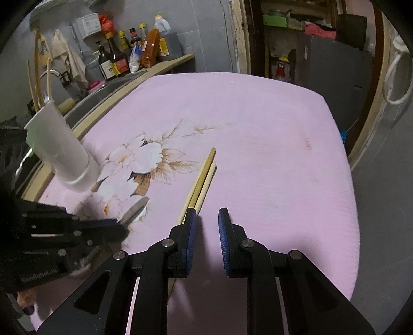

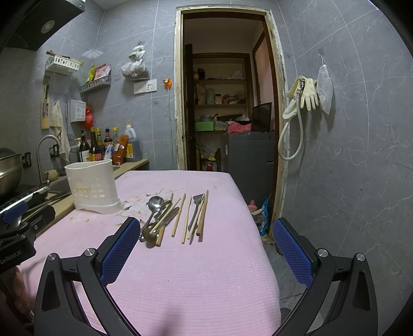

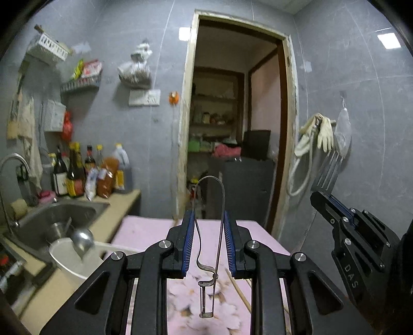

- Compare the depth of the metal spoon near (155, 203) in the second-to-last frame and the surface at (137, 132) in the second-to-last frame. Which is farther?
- the surface at (137, 132) in the second-to-last frame
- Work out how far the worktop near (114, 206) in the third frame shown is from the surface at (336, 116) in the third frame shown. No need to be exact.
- 1.24 metres
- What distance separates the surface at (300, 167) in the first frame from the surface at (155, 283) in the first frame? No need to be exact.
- 0.16 metres
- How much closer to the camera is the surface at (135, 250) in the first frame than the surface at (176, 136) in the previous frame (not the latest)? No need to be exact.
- 0.89 metres
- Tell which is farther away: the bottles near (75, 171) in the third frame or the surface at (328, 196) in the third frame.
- the bottles near (75, 171) in the third frame
